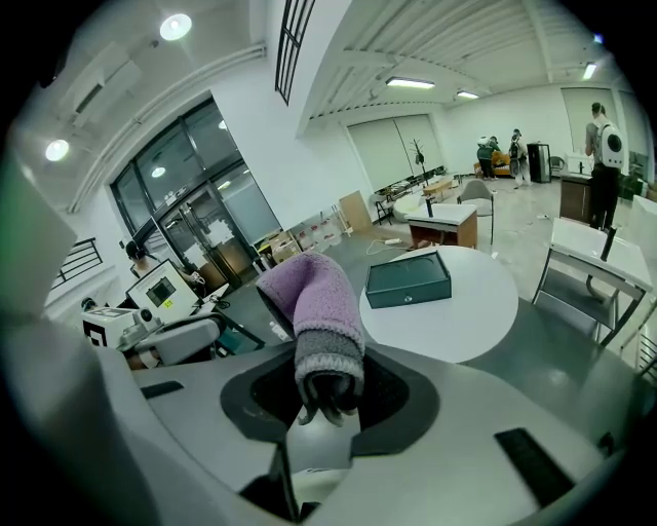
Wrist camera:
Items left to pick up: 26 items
Q: I'd like the distance from the camera to pixel (x=299, y=170). I need it in feet. Round it. Reply in plain English.
A: Depth: 9ft.
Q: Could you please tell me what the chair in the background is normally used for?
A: A chair is normally used for sitting on.
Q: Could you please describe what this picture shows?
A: A gripper holds a purple and grey piece of fabric near a white table with a dark green box on it, in a large bright room with a few people and other furniture in the background.
Q: Need to know if the cloth @ (x=310, y=297) is further from the camera than the box @ (x=410, y=278). True or false?
A: False.
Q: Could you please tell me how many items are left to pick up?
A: There are 26 items left to pick up.
Q: distance from camera to the table @ (x=467, y=320), in feet? Round it. Reply in plain English.
A: Depth: 1ft.
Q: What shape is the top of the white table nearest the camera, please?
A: The tabletop is round.
